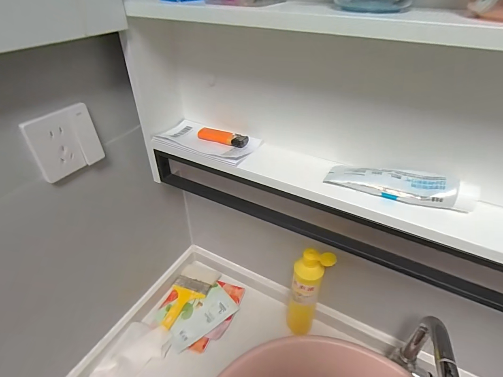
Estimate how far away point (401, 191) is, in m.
0.35
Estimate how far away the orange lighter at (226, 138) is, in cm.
48.6
